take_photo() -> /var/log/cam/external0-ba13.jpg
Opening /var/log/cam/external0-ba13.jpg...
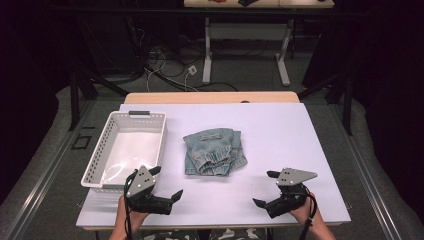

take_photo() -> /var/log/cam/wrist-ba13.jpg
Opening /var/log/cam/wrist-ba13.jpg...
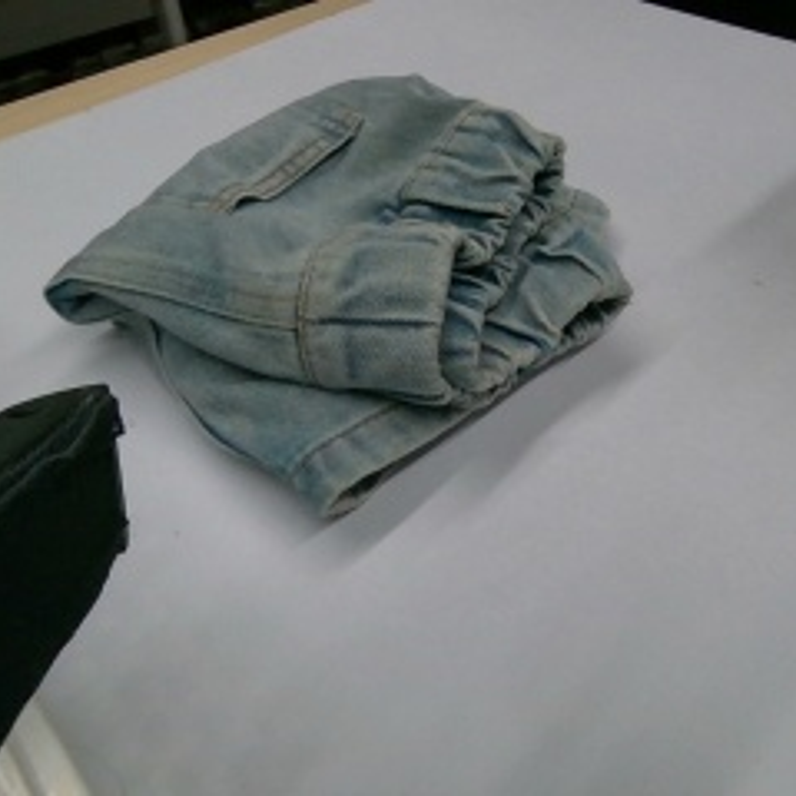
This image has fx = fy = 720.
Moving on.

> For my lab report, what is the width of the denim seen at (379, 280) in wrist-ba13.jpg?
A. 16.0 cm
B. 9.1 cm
A. 16.0 cm
